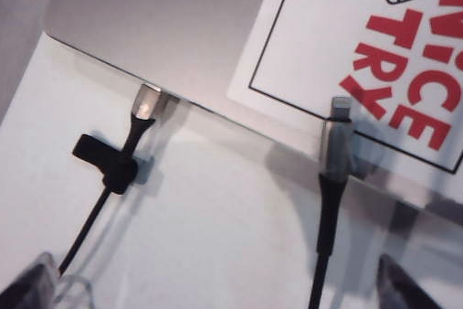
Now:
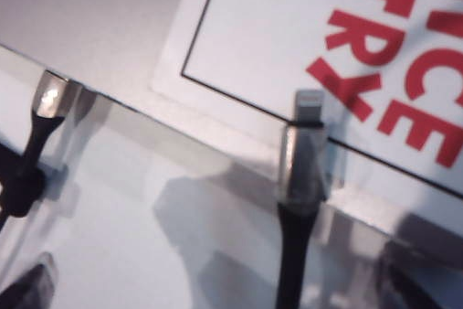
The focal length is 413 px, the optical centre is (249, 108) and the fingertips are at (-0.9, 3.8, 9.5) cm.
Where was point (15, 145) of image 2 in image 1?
[113, 143]
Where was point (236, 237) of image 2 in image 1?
[285, 209]
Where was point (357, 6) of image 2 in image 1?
[375, 41]
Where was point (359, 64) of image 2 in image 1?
[376, 80]
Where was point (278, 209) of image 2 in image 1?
[319, 179]
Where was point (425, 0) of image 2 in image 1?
[421, 37]
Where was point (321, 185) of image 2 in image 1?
[350, 161]
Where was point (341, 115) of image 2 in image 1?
[364, 115]
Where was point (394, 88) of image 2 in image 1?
[401, 96]
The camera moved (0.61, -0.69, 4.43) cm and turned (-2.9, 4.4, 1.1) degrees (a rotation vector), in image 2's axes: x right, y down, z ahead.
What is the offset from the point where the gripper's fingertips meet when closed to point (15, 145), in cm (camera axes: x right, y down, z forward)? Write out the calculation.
In image 1: (113, 143)
Lens distortion: small
With the camera's turn undone = (113, 143) rotated by (2.9, -4.4, -1.1) degrees = (78, 126)
Parallax in x = 78 − 15 = 63 px
Pixels from centre = 78 − 249 = -171 px
Depth = (focal length × move right − pixels from centre × move ahead) / parallax = (413 × 0.61 − (-171) × 4.43) / 63 = (251.93 − (-757.53)) / 63 = 1009.46 / 63 = 16.0 cm
Right of the camera = (x − centre x) × depth / focal length = (15 − 249) × 16.0 / 413 = -9.1 cm
Down from the camera = (y − centre y) × depth / focal length = (145 − 108) × 16.0 / 413 = 1.4 cm
Offset = (right, down, depth) − fingertips = (-9.1, 1.4, 16.0) − (-0.9, 3.8, 9.5) = (-8.2, -2.4, 6.5) cm
Would the fingertips close on that exact spot? no
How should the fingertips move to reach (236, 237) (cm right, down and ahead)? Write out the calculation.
In image 1: (285, 209)
Lens distortion: small
With the camera's turn undone = (285, 209) rotated by (2.9, -4.4, -1.1) degrees = (255, 186)
Parallax in y = 186 − 237 = -51 px
Pixels from centre = 186 − 108 = 78 px
Depth = (focal length × move down − pixels from centre × move ahead) / parallax = (413 × (-0.69) − 78 × 4.43) / (-51) = (-284.97 − 345.54) / (-51) = -630.51 / (-51) = 12.4 cm
Right of the camera = (x − centre x) × depth / focal length = (236 − 249) × 12.4 / 413 = -0.4 cm
Down from the camera = (y − centre y) × depth / focal length = (237 − 108) × 12.4 / 413 = 3.9 cm
Offset = (right, down, depth) − fingertips = (-0.4, 3.9, 12.4) − (-0.9, 3.8, 9.5) = (0.5, 0.1, 2.9) cm
Would the fingertips close on that exact spot? no
